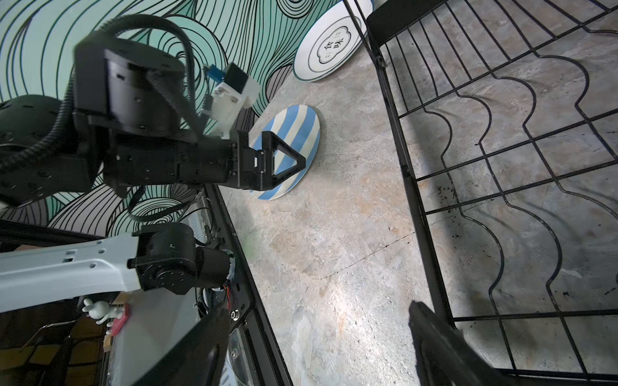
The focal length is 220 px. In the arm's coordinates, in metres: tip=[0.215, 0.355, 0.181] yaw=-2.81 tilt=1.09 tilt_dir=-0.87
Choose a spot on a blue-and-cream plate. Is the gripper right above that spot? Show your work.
Blue-and-cream plate: pixel (294, 124)
Going straight down, the gripper lands at: (413, 316)
Error right in the image ≈ -0.162 m
Error up in the image ≈ 0.333 m
Image right, in the arm's axes = (cos(yaw), sin(yaw)) = (cos(-2.81), sin(-2.81)) = (-0.946, -0.326)
Image up, in the arm's axes = (-sin(yaw), cos(yaw)) = (0.326, -0.946)
Move = error right × image right + error up × image up = -0.162 × (-0.946, -0.326) + 0.333 × (0.326, -0.946) = (0.262, -0.262) m
Goal = tip + move = (0.215, 0.355) + (0.262, -0.262) = (0.477, 0.093) m
Distance to move = √(0.262² + (-0.262)²) = 0.371 m
Lined up (within 0.02 m)? 0.371 ≥ 0.02, so no
